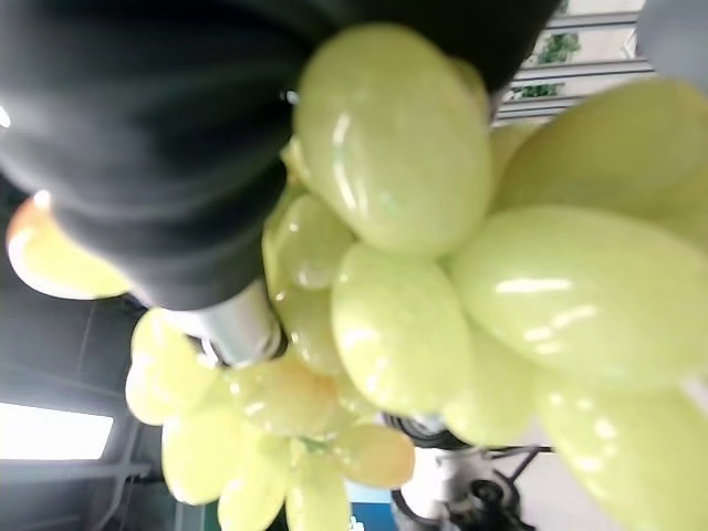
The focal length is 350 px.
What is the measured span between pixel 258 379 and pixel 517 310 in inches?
2.76

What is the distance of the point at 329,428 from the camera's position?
0.357 ft

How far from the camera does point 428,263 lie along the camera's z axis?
0.197 ft

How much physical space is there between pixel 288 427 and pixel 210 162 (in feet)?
0.261

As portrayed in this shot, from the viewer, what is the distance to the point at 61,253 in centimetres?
8.9

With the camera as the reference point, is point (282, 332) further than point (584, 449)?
Yes

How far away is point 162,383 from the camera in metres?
0.104

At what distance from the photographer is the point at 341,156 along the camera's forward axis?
49mm

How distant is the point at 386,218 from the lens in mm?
52

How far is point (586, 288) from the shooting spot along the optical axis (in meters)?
0.049

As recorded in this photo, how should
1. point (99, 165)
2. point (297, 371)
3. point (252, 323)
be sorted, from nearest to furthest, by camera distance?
1. point (99, 165)
2. point (252, 323)
3. point (297, 371)

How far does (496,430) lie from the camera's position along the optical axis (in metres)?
0.077

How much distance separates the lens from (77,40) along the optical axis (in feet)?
0.122

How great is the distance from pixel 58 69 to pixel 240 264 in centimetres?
3.8

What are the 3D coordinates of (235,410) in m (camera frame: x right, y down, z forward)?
(-0.035, 0.043, 0.118)

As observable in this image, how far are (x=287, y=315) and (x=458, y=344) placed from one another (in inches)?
1.80

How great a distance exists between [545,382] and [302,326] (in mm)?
55

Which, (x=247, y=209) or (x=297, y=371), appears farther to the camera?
(x=297, y=371)

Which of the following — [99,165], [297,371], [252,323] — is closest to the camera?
[99,165]

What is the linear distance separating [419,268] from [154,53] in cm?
4.7

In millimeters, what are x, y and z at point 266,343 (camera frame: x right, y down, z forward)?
(-17, 14, 82)

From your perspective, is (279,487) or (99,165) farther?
(279,487)

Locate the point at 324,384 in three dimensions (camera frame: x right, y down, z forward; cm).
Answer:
(-0.4, 3.0, 10.4)
